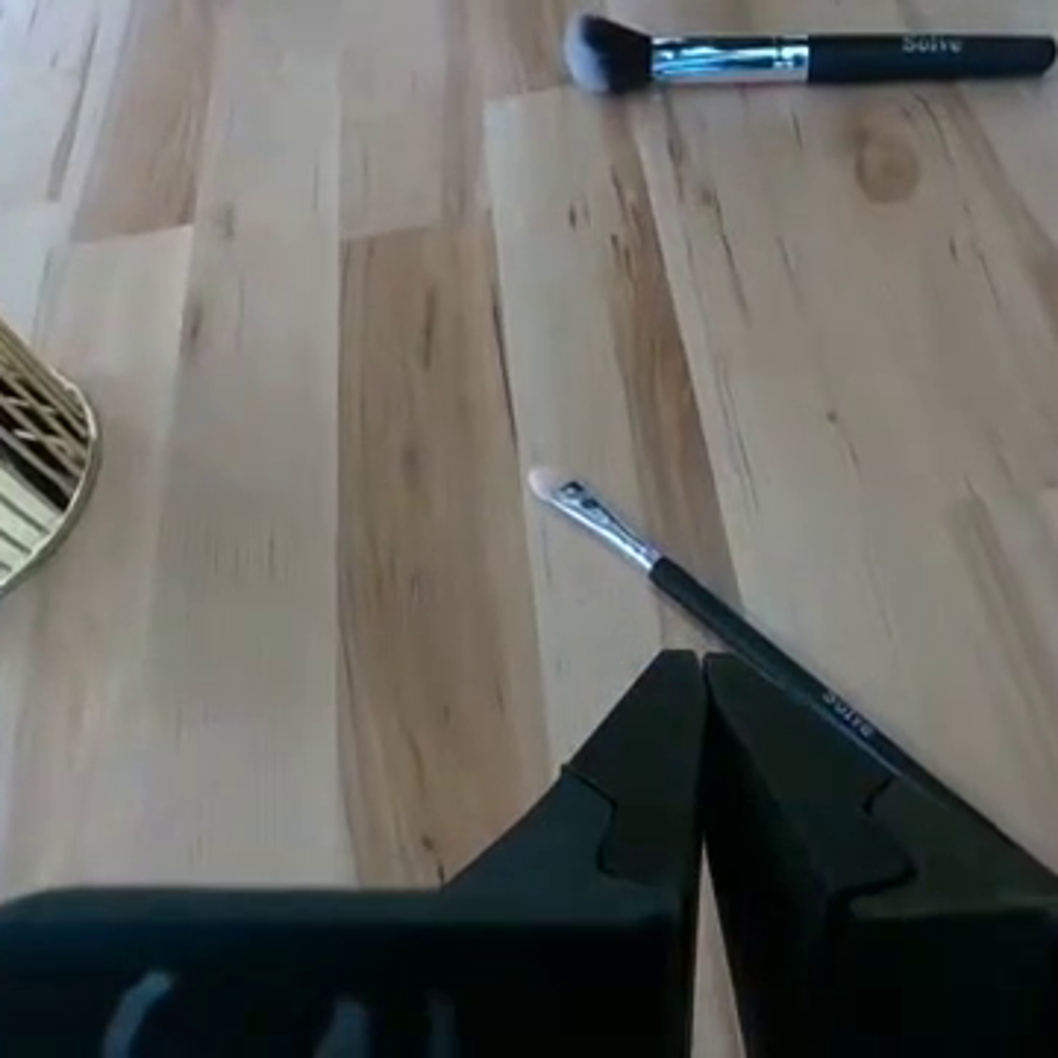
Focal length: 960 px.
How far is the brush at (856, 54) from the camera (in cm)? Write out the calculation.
Actual span: about 14.0 cm
Edges: (565, 54), (1056, 54)
Span in the image = 1056 - 565 = 491 px
Distance = focal length * actual span / span in the image = 960 * 14.0 / 491 = 27.4 cm
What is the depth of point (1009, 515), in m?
0.204
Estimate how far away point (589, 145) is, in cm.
27.6
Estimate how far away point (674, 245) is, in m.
0.253
